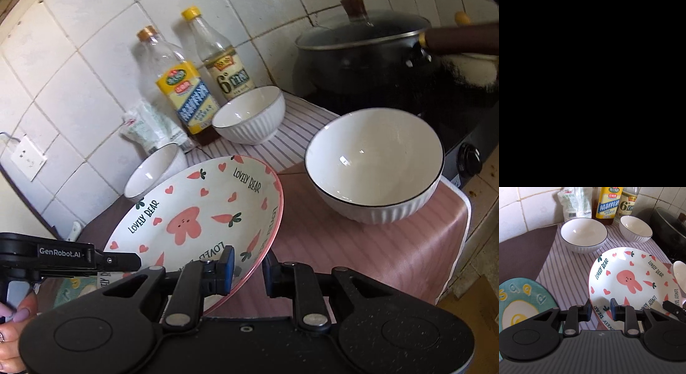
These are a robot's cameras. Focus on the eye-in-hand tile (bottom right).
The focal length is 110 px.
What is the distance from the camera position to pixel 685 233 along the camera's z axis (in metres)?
0.268

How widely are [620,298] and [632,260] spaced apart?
86 mm

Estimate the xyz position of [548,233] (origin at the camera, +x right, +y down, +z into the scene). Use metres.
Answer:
(-0.149, -0.152, 0.312)

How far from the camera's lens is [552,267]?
260 millimetres

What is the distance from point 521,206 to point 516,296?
0.908ft

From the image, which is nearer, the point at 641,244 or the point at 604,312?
the point at 604,312

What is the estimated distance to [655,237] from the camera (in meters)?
0.370

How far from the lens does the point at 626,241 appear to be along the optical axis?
337mm

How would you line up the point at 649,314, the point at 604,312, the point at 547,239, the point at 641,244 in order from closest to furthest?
1. the point at 649,314
2. the point at 604,312
3. the point at 547,239
4. the point at 641,244

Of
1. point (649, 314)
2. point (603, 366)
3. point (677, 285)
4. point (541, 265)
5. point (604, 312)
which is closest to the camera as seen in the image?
point (603, 366)

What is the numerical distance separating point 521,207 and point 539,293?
0.940 ft

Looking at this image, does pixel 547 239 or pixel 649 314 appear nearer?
pixel 649 314

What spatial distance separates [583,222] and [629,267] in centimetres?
19.0

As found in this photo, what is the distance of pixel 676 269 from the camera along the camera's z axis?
25.8cm

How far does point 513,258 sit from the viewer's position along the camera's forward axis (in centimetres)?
25.6

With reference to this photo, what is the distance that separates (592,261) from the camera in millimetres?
281

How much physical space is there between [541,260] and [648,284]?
26.6 cm

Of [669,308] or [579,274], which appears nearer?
[669,308]

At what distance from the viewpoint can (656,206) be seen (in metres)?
0.408

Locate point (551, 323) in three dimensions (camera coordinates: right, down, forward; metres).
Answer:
(-0.030, 0.031, 0.070)

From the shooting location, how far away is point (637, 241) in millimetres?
302

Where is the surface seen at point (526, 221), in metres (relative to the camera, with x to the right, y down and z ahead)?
(-0.236, -0.202, 0.280)

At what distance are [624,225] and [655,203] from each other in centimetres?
31.3
